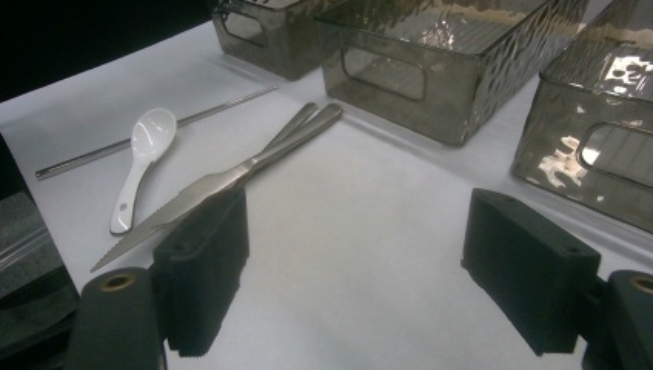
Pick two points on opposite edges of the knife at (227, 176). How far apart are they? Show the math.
Actual size ≈ 21.5 cm
Endpoints: (108, 251), (339, 107)
Size in the image = √((339 − 108)² + (251 − 107)²) = 272 px
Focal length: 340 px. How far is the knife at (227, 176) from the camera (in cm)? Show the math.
Distance from the camera = focal length × actual size / size in the image = 340 × 21.5 / 272 = 26.9 cm
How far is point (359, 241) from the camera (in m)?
0.217
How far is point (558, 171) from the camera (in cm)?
21.0
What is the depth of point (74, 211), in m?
0.265
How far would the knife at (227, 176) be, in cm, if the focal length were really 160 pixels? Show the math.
Distance from the camera = focal length × actual size / size in the image = 160 × 21.5 / 272 = 12.6 cm
